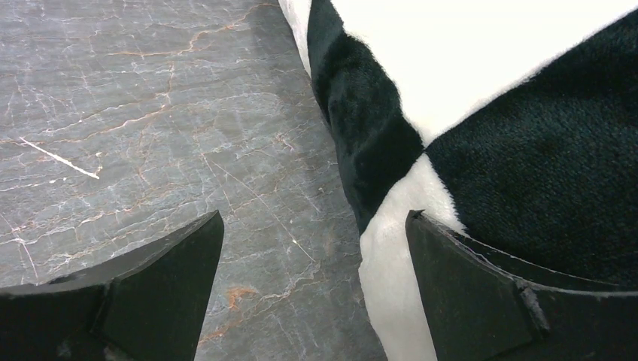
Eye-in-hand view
left or right for the black-and-white checkered blanket at (489, 113) -> Right.
What forward distance along the approach axis separates the fingertips from the black-and-white checkered blanket at (489, 113)? -> 0.017 m.
